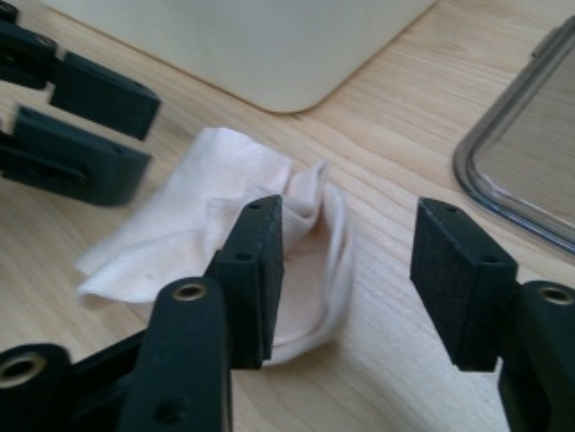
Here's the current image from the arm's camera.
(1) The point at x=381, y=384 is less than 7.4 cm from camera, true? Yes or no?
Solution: no
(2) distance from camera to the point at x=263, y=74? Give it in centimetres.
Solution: 19.5
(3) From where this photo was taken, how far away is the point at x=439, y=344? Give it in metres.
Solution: 0.134
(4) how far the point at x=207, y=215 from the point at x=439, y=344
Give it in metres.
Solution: 0.098
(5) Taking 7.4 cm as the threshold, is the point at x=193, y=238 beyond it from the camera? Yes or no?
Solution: yes
